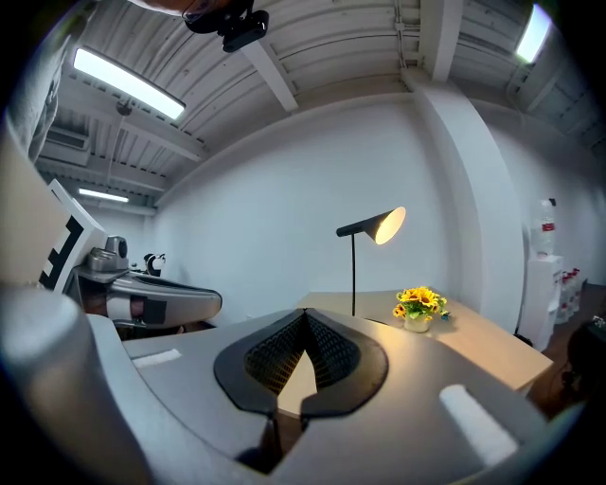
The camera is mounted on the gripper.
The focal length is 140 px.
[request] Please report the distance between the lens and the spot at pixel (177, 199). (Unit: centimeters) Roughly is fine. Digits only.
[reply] 227
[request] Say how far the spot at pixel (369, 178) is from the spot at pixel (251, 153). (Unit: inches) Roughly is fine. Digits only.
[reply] 55
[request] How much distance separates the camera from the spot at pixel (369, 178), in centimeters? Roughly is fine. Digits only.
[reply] 107
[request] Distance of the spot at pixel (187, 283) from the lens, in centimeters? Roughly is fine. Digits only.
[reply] 196
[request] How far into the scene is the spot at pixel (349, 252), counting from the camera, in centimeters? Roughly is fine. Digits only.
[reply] 109
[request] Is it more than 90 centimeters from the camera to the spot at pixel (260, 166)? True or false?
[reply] true
